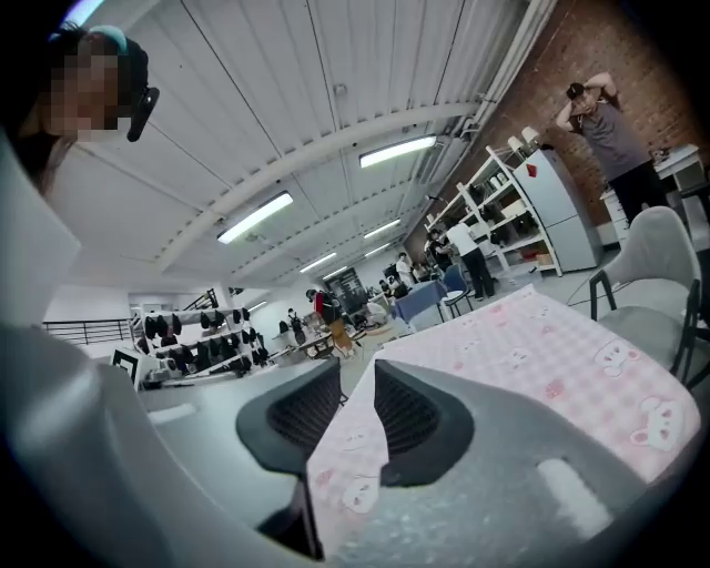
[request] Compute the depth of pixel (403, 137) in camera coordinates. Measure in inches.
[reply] 82 inches.
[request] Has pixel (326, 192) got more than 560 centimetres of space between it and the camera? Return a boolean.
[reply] False
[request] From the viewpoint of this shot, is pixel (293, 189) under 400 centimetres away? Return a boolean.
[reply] True
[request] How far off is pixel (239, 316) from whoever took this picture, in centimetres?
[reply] 268 centimetres.
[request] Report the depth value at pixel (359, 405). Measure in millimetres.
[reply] 451 millimetres.
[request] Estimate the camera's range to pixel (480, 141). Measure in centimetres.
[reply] 203 centimetres.
